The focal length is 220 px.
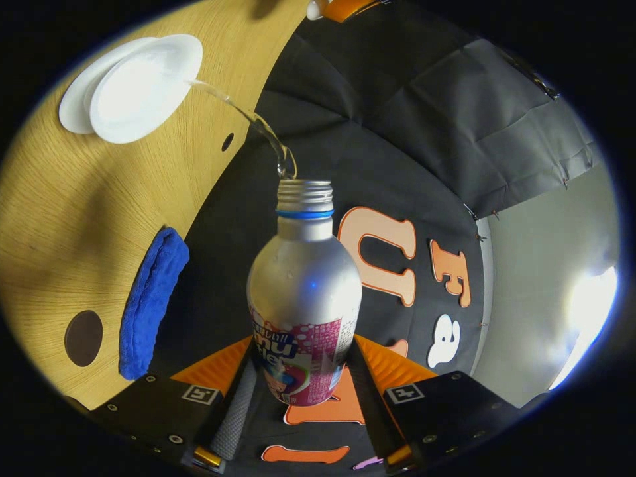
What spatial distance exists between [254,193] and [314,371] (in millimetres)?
467

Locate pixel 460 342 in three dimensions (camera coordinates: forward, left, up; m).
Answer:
(0.700, -0.672, -0.529)

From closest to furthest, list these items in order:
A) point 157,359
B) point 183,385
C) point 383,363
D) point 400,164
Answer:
point 183,385 < point 383,363 < point 157,359 < point 400,164

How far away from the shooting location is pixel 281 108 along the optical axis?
1.808 feet

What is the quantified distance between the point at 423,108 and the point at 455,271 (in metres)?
0.784

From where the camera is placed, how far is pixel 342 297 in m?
0.091

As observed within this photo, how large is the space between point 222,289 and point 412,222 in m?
0.663

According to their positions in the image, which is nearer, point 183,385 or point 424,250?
point 183,385

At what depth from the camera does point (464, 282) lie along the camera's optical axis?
32.55 inches

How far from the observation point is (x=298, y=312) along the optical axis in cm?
8.6

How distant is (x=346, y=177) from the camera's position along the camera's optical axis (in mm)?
631

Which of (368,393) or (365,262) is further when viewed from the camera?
(365,262)

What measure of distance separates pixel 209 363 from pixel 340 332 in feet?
0.244

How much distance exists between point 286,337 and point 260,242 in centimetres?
40.8

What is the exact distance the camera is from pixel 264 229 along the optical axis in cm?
48.3

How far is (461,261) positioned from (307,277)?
41.65 inches

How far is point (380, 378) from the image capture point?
0.260 ft

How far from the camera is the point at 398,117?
25.08 inches

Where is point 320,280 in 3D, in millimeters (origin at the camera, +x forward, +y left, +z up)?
(88, -1, -20)

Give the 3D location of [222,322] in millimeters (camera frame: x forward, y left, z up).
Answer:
(408, 210, -215)

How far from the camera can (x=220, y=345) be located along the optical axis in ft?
1.260

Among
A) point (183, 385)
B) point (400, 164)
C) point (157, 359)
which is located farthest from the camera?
point (400, 164)

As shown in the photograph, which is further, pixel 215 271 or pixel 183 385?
pixel 215 271
